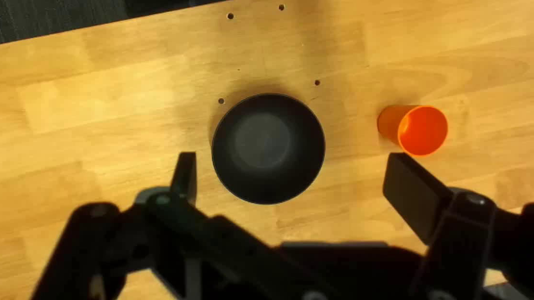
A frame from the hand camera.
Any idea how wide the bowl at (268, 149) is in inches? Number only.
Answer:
7
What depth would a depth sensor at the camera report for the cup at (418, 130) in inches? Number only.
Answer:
23
